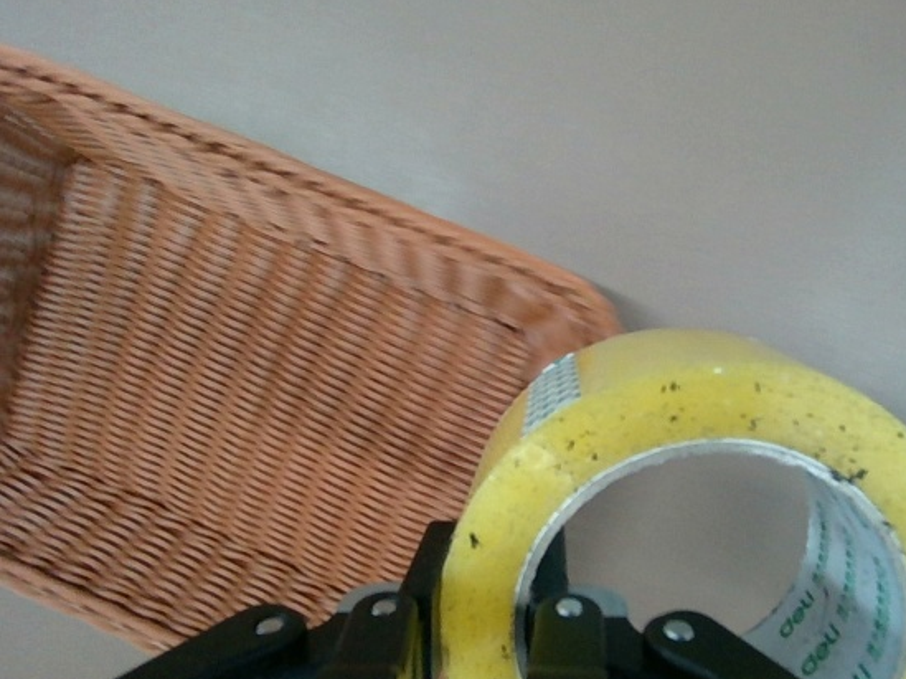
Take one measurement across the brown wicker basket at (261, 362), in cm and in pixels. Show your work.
Real size: about 24.3 cm
Edges: (125, 636), (316, 170)
Size in pixels = sqrt((316 - 125)^2 + (636 - 170)^2) = 504 px
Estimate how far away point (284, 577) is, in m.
0.352
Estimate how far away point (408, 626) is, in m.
0.114
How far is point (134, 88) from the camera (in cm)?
34.3
